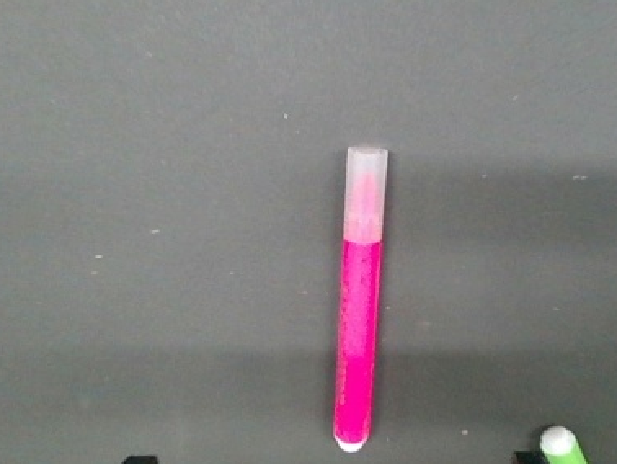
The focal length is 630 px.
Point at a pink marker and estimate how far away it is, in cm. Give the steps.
Location: (359, 321)
Opposite edges: (339, 298), (378, 300)
Apparent size = sqrt((378 - 339)^2 + (300 - 298)^2) = 39 px
Real size ≈ 1.6 cm
Distance from the camera = focal length * real size / apparent size = 630 * 1.6 / 39 = 25.8 cm
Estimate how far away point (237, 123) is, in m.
0.24
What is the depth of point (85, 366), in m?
0.28
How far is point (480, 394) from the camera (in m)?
0.28
